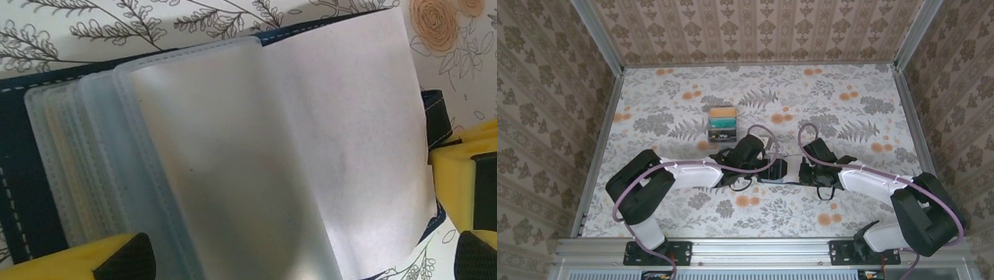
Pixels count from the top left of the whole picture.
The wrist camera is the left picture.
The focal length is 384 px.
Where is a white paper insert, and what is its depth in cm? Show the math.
Pixel: (363, 138)
Opposite edges: (329, 24), (406, 254)
Size in the image = sqrt((406 - 329)**2 + (254 - 24)**2) = 243 px
Real size ~ 9.5 cm
Distance from the camera = focal length * real size / size in the image = 384 * 9.5 / 243 = 15.0 cm
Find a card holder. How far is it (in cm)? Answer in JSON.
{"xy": [4, 168], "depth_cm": 9.9}
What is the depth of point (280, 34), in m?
0.15
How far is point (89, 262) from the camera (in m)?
0.07
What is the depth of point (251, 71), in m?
0.11
